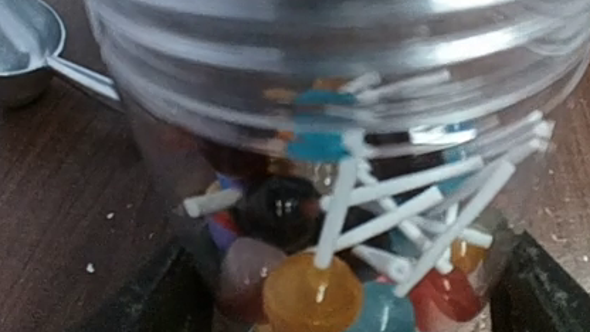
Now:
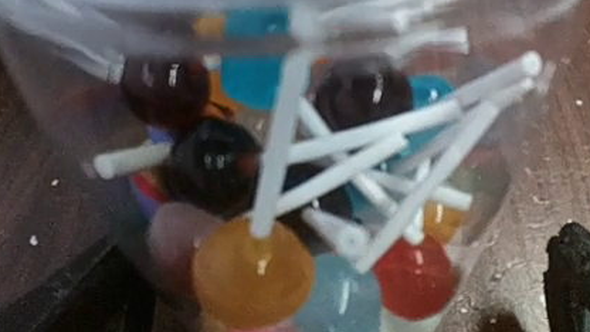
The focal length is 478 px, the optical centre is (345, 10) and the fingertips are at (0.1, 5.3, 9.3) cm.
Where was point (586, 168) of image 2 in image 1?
out of view
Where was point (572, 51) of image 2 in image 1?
out of view
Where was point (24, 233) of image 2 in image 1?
[81, 261]
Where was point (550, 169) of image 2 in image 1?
[569, 209]
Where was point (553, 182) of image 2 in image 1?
[572, 221]
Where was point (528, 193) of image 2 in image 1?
[547, 232]
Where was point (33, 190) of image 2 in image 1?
[89, 222]
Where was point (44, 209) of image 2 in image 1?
[101, 240]
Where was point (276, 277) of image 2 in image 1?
[332, 300]
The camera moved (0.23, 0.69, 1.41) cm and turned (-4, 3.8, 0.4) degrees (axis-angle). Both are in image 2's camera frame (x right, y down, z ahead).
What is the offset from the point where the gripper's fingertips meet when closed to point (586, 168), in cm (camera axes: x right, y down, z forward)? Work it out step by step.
Match in image 1: out of view, so can't triangulate
Depth ~ 13.4 cm
Right of the camera ~ 7.7 cm
Down from the camera ~ 5.0 cm
From the fingertips = (right, down, depth) - fingertips = (7.7, 5.0, 13.4) - (0.1, 5.3, 9.3) = (7.6, -0.3, 4.1) cm
If I closed now, would that point be between the fingertips? no
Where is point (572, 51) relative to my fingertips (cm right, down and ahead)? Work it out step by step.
Match in image 1: out of view, so can't triangulate
Depth ~ 18.2 cm
Right of the camera ~ 9.4 cm
Down from the camera ~ 1.7 cm
From the fingertips = (right, down, depth) - fingertips = (9.4, 1.7, 18.2) - (0.1, 5.3, 9.3) = (9.3, -3.6, 8.9) cm
If I closed now, would that point be between the fingertips? no
